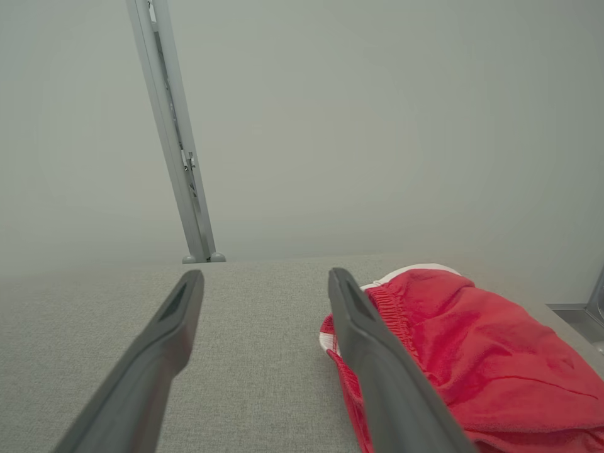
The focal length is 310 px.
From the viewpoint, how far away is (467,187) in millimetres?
711

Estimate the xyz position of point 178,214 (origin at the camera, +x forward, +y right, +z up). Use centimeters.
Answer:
(74.1, -30.7, 3.1)

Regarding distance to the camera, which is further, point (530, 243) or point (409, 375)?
point (530, 243)

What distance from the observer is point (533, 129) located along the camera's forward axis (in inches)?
26.13

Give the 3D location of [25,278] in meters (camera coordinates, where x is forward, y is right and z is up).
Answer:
(0.475, -0.484, -0.089)

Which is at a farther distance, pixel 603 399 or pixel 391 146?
pixel 391 146

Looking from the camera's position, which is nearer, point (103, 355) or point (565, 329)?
point (103, 355)

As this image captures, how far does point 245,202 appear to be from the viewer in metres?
0.737

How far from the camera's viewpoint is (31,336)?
317mm

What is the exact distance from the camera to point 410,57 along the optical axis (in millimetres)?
622

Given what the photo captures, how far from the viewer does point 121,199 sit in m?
0.720

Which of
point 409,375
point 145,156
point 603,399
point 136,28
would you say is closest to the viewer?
point 409,375

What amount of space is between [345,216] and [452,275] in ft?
1.487

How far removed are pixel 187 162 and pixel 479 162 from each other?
2.038 feet

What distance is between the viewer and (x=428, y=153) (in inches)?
27.05

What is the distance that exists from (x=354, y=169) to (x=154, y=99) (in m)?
0.450

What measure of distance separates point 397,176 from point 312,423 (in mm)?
575

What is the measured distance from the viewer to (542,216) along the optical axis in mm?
730

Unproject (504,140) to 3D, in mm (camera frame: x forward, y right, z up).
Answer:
(673, 394, 167)

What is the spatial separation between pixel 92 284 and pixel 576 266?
3.319 ft

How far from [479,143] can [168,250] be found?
2.439 feet

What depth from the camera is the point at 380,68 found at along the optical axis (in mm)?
629

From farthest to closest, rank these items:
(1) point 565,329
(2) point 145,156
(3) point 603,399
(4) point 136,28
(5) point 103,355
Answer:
(2) point 145,156 > (4) point 136,28 > (1) point 565,329 > (5) point 103,355 > (3) point 603,399
